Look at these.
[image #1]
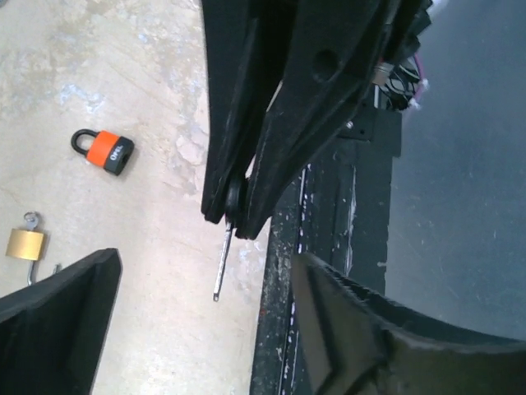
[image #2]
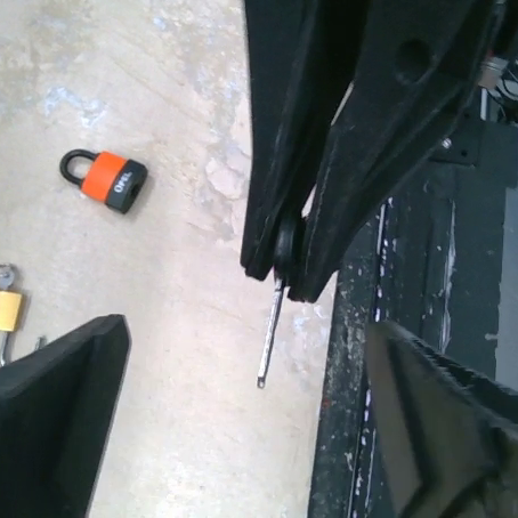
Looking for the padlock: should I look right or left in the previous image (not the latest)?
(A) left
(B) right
(A) left
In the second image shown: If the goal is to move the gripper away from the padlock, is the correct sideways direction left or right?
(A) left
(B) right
(B) right
